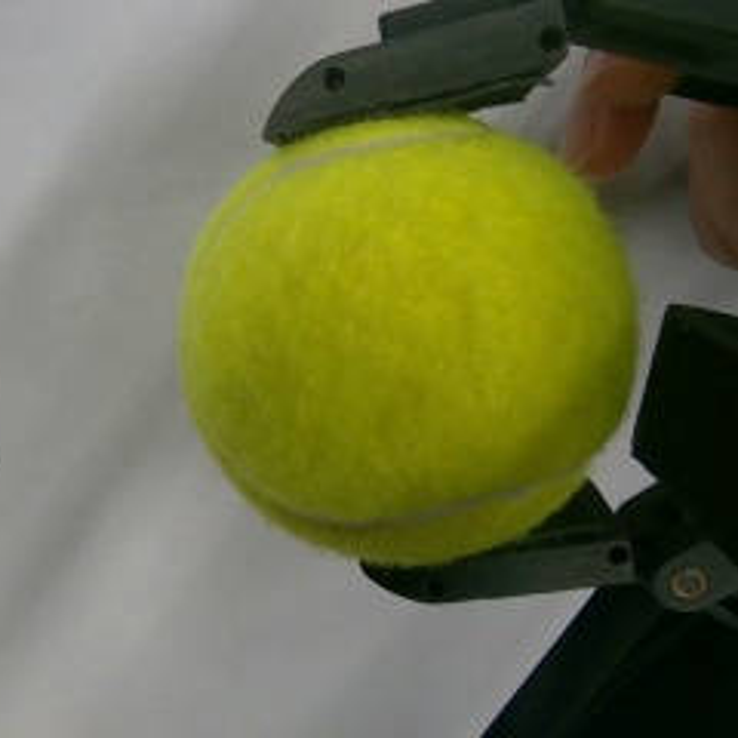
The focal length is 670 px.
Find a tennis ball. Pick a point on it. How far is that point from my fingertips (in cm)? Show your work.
Where the fingertips would meet: pixel (312, 340), depth ≈ 10.8 cm
Tennis ball: pixel (407, 321), depth ≈ 6.1 cm
Forward = object depth − fingertip depth = 6.1 − 10.8 = -4.7 cm
Right of the fingertips ≈ 0.7 cm
Down from the fingertips ≈ 0.0 cm
Straight-line distance = √(forward² + right² + down²) = √((-4.7)² + 0.7² + 0.0²) = 4.8 cm
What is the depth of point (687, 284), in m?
0.196
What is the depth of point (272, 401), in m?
0.070
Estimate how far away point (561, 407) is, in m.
0.074
